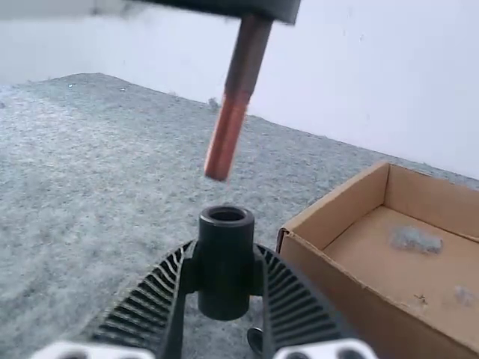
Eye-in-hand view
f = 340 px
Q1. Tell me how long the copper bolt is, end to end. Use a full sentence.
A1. The longest side of the copper bolt is approximately 1.9 inches.

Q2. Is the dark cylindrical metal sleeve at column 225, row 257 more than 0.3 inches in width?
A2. Yes.

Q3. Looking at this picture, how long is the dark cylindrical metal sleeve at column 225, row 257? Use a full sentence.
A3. In the real world, the longest dimension of the dark cylindrical metal sleeve at column 225, row 257 is about 1.5 inches.

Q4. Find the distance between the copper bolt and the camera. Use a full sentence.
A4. The copper bolt lies at roughly 3.7 inches from the camera.

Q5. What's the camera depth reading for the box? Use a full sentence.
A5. The range from the camera to the box is 7.9 inches.

